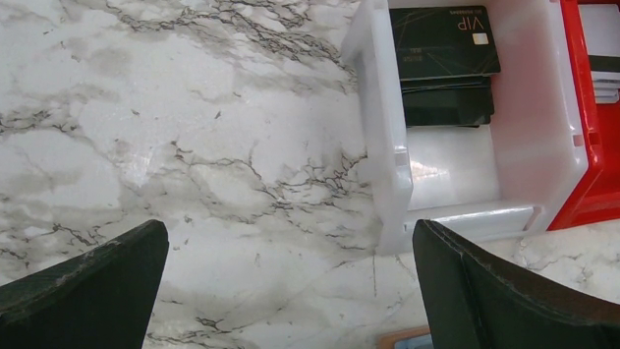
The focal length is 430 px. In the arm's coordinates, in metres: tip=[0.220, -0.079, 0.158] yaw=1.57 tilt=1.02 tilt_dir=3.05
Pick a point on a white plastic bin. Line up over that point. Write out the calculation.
White plastic bin: pixel (486, 178)
Spot straight below the gripper: (269, 232)
Error right in the image ≈ 0.163 m
Error up in the image ≈ 0.040 m
Image right, in the arm's axes = (cos(yaw), sin(yaw)) = (cos(1.57), sin(1.57)) = (0.001, 1.000)
Image up, in the arm's axes = (-sin(yaw), cos(yaw)) = (-1.000, 0.001)
Move = error right × image right + error up × image up = 0.163 × (0.001, 1.000) + 0.040 × (-1.000, 0.001) = (-0.040, 0.163) m
Target = tip + move = (0.220, -0.079) + (-0.040, 0.163) = (0.180, 0.084) m
Length of the move = √((-0.040)² + 0.163²) = 0.168 m
Lined up already (within 0.02 m)? 0.168 ≥ 0.02, so no
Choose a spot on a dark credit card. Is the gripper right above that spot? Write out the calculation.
Dark credit card: pixel (445, 48)
Spot straight below the gripper: (269, 232)
Error right in the image ≈ 0.121 m
Error up in the image ≈ 0.128 m
Image right, in the arm's axes = (cos(yaw), sin(yaw)) = (cos(1.57), sin(1.57)) = (0.001, 1.000)
Image up, in the arm's axes = (-sin(yaw), cos(yaw)) = (-1.000, 0.001)
Move = error right × image right + error up × image up = 0.121 × (0.001, 1.000) + 0.128 × (-1.000, 0.001) = (-0.128, 0.121) m
Target = tip + move = (0.220, -0.079) + (-0.128, 0.121) = (0.092, 0.042) m
Length of the move = √((-0.128)² + 0.121²) = 0.176 m
Lined up (within 0.02 m)? 0.176 ≥ 0.02, so no
